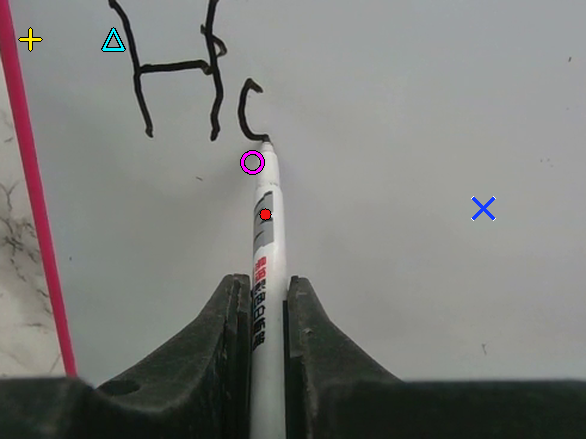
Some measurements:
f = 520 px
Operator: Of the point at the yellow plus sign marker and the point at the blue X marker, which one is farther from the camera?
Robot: the point at the blue X marker
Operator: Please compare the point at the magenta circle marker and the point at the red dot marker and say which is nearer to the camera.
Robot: the point at the red dot marker
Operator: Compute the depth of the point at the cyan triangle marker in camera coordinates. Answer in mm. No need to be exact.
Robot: 177 millimetres
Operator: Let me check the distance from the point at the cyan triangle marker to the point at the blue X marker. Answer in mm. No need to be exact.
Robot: 170 millimetres
